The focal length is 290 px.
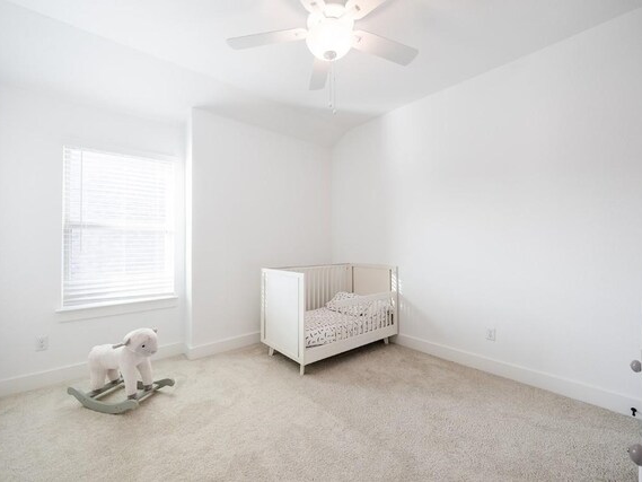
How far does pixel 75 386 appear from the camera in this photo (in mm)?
2157

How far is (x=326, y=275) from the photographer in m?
3.50

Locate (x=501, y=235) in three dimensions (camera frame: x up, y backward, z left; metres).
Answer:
(0.05, -2.42, -1.47)

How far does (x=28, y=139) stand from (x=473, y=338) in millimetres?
3919

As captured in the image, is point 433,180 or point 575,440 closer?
point 575,440

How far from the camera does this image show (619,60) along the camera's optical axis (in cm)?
192

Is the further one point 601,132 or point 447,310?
point 447,310

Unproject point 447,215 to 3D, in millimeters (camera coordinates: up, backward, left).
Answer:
(243, -2757, -1173)

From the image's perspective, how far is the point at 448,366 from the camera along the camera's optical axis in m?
2.58

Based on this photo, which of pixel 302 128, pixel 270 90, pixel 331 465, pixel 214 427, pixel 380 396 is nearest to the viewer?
pixel 331 465

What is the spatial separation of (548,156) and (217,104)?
2806mm

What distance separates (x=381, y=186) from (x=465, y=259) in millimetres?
1174

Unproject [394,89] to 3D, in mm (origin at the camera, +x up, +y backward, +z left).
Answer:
(1406, -2735, -677)

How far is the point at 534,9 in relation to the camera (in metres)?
1.84

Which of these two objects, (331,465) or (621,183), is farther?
(621,183)

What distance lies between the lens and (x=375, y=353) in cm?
285

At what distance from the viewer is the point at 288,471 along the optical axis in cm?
140

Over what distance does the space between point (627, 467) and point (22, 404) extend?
3.51m

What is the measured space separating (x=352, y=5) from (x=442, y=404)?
2373 mm

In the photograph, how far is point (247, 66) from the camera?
2321mm

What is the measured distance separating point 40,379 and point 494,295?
3.62 metres

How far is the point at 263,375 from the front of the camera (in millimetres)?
2385

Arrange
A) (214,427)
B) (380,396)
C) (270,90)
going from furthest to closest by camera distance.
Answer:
1. (270,90)
2. (380,396)
3. (214,427)
